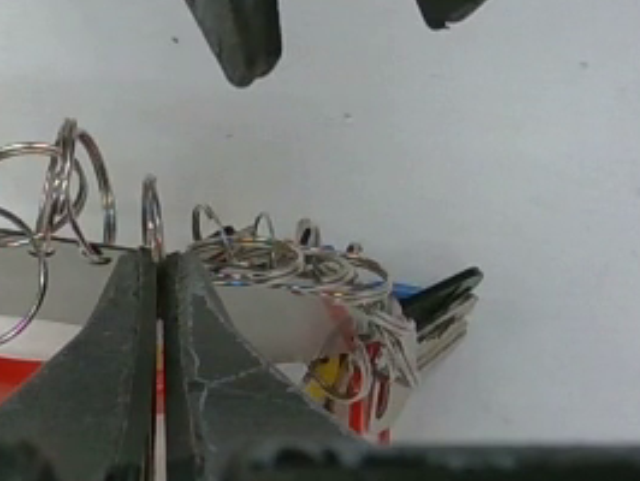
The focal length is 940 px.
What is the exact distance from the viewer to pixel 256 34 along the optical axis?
113 millimetres

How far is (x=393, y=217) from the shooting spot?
0.266 metres

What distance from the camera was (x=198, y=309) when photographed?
0.380 ft

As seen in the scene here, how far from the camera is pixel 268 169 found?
261 millimetres

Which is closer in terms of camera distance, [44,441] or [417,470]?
[417,470]

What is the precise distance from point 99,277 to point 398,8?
0.175 m

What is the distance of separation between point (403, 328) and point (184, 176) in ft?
0.250

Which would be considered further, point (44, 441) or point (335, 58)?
point (335, 58)

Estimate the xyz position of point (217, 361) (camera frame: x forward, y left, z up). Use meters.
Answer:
(0.098, 0.011, -0.013)

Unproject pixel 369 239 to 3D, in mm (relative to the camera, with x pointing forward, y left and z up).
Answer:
(262, -13, 1)

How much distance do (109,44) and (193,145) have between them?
0.039 meters

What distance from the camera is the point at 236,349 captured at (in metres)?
0.103

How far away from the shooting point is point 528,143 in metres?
0.286

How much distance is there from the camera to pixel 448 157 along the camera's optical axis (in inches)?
10.92

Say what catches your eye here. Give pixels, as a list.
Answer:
- wire ring (155, 215)

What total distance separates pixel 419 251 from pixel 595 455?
0.229 metres

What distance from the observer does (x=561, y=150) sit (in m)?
0.289

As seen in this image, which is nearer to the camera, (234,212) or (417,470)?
(417,470)
